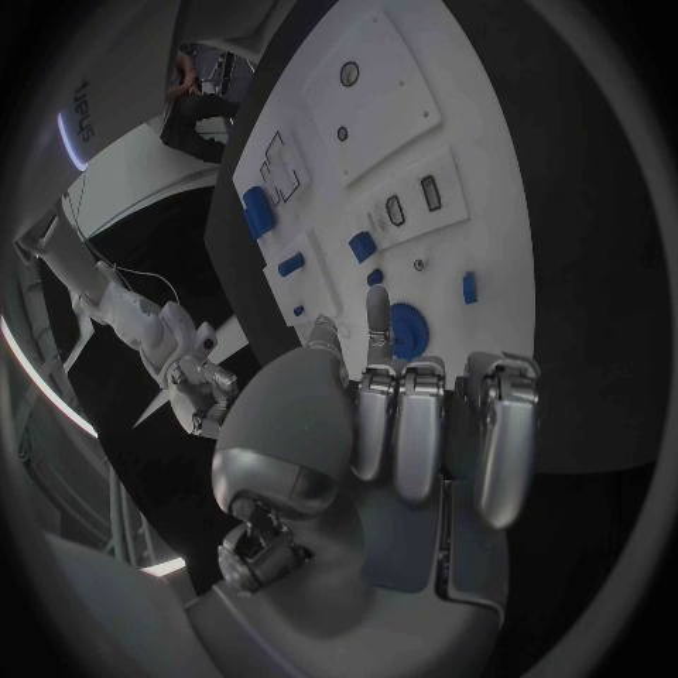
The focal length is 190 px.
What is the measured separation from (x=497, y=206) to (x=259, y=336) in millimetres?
591

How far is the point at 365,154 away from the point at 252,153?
0.218 m

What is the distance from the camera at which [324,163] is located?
0.615 ft

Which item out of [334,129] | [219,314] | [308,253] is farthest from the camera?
[219,314]

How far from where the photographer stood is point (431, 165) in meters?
0.123

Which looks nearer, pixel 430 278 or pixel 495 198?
pixel 495 198

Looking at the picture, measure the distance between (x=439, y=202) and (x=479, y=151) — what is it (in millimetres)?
50

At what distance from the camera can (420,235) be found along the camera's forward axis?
167mm

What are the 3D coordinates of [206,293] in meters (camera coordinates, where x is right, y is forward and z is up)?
(-1.059, 1.283, 0.296)

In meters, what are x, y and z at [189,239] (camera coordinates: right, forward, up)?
(-1.153, 1.120, 0.613)

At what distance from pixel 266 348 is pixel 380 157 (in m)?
0.515

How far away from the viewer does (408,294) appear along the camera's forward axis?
0.674 ft

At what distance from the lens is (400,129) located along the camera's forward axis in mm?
121

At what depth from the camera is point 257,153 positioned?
0.233m

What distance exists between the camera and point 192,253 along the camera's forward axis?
1158mm

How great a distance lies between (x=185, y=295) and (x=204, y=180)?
74.5cm

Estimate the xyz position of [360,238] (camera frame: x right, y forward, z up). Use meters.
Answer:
(0.018, 0.180, 0.081)

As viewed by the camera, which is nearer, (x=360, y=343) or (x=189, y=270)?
(x=360, y=343)

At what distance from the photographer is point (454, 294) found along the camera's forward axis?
0.171 meters

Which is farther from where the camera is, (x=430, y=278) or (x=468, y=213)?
(x=430, y=278)

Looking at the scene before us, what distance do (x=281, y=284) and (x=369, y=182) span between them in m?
0.209

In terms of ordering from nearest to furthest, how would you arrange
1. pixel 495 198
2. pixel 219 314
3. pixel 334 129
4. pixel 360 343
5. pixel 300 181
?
pixel 495 198 < pixel 334 129 < pixel 300 181 < pixel 360 343 < pixel 219 314

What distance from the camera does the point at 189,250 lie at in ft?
3.725
